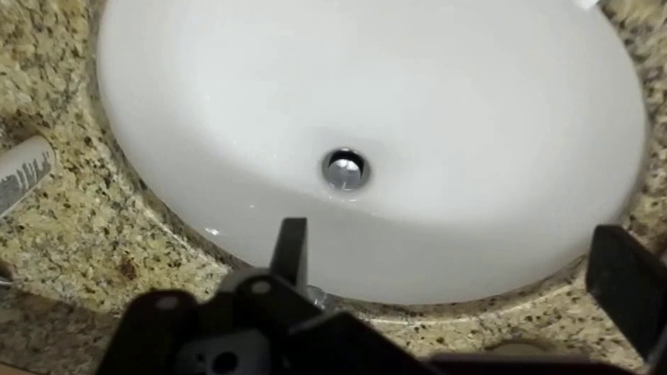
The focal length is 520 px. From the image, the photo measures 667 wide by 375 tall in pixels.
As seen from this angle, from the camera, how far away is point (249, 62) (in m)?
0.37

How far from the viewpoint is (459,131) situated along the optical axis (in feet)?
1.19

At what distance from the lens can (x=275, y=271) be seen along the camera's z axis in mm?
125

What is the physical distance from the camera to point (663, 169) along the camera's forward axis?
1.045 ft

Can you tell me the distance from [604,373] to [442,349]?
413 millimetres

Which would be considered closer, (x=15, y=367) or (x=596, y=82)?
(x=596, y=82)

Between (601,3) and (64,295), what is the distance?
0.55 m

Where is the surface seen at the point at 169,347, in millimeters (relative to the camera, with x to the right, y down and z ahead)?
(-29, 29, 95)

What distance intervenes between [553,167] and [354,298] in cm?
22.3

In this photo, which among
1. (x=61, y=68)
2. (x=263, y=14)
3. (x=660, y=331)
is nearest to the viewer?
(x=660, y=331)

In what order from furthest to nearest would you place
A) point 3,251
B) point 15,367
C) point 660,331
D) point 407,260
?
point 3,251 > point 15,367 > point 407,260 > point 660,331

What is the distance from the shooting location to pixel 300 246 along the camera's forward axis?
0.454ft

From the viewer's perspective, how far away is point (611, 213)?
369 millimetres

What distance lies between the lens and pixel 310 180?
16.56 inches

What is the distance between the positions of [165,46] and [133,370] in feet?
1.07

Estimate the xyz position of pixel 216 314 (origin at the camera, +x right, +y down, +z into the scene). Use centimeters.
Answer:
(-2.5, 2.7, 11.5)

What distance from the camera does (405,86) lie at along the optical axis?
35.3 centimetres

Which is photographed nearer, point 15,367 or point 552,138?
point 552,138

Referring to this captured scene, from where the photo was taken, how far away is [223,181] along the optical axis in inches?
17.47

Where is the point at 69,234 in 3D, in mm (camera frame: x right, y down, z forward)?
(-245, 44, 498)

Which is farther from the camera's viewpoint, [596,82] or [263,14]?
[263,14]

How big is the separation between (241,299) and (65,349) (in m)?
0.49

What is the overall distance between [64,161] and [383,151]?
270 millimetres
